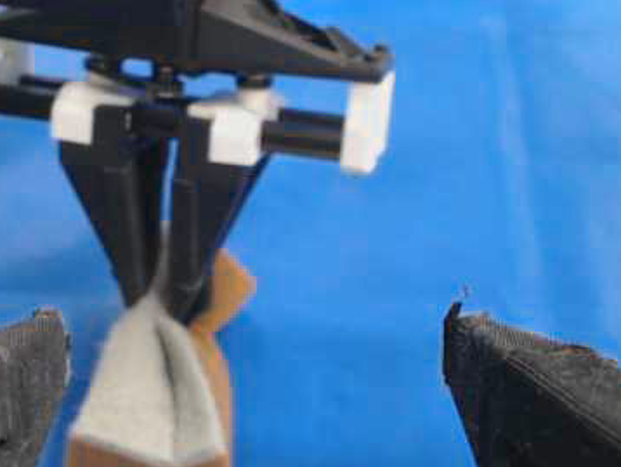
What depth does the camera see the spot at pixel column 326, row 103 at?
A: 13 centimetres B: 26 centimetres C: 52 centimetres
C: 52 centimetres
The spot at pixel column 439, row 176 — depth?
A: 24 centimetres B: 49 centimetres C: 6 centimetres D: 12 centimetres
B: 49 centimetres
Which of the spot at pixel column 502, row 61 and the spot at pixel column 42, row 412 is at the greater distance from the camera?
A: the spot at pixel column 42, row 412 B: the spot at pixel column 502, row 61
B: the spot at pixel column 502, row 61
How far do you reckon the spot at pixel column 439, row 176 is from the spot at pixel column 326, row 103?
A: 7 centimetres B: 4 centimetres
A: 7 centimetres
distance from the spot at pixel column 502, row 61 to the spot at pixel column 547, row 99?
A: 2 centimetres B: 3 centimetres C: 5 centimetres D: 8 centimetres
B: 3 centimetres
